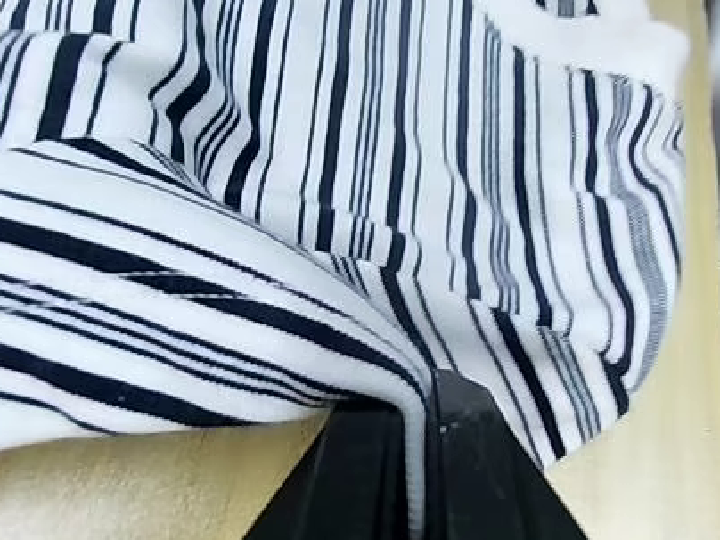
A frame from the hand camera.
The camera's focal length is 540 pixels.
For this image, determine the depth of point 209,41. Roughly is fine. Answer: 133 mm
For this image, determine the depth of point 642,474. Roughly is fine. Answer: 118 mm
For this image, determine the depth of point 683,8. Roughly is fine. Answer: 201 mm
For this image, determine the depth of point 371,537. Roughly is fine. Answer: 57 mm
